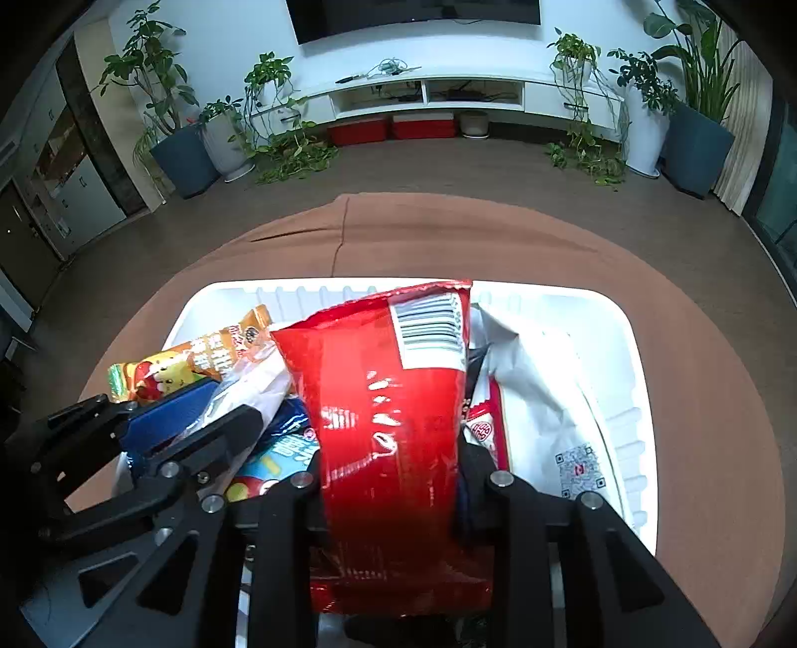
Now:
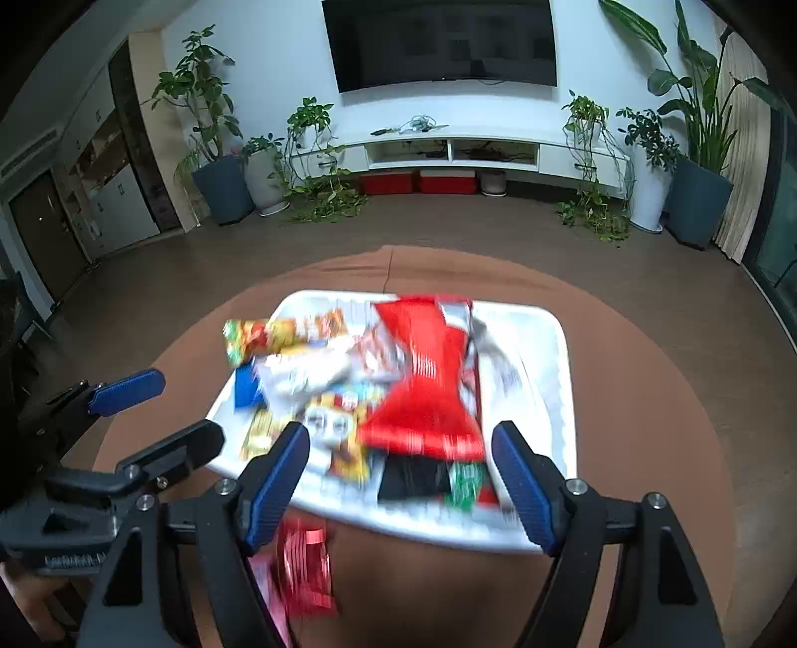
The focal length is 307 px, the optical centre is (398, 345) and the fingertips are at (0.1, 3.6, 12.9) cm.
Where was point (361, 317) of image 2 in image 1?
[296, 312]
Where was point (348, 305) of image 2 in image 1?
[277, 295]
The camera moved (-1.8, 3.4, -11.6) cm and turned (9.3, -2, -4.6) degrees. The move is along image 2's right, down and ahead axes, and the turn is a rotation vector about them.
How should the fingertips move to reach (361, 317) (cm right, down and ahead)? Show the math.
Match in image 1: (296, 312)
Lens distortion: small
With the camera's turn undone = (296, 312) rotated by (-9.3, 2, 4.6) degrees = (309, 354)
Shift in x = 309 - 361 = -52 px
Pixels from centre = 309 - 398 = -89 px
Depth = (focal length * move right - pixels from centre * move ahead) / shift = (307 * (-1.8) - (-89) * (-11.6)) / (-52) = (-552.6 - 1032.4) / (-52) = -1585 / (-52) = 30.5 cm
Right of the camera = (x - centre x) * depth / focal length = (361 - 398) * 30.5 / 307 = -3.7 cm
Down from the camera = (y - centre y) * depth / focal length = (317 - 345) * 30.5 / 307 = -2.8 cm
Offset = (right, down, depth) - fingertips = (-3.7, -2.8, 30.5) - (0.1, 3.6, 12.9) = (-3.8, -6.4, 17.6) cm
Would closing now pinch that exact spot? no
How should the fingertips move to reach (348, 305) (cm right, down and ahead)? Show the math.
Match in image 1: (277, 295)
Lens distortion: too large to triangulate
Estimated depth ~ 29.4 cm
Right of the camera = (x - centre x) * depth / focal length = (348 - 398) * 29.4 / 307 = -4.8 cm
Down from the camera = (y - centre y) * depth / focal length = (305 - 345) * 29.4 / 307 = -3.8 cm
Offset = (right, down, depth) - fingertips = (-4.8, -3.8, 29.4) - (0.1, 3.6, 12.9) = (-4.9, -7.4, 16.5) cm
Would closing now pinch that exact spot? no
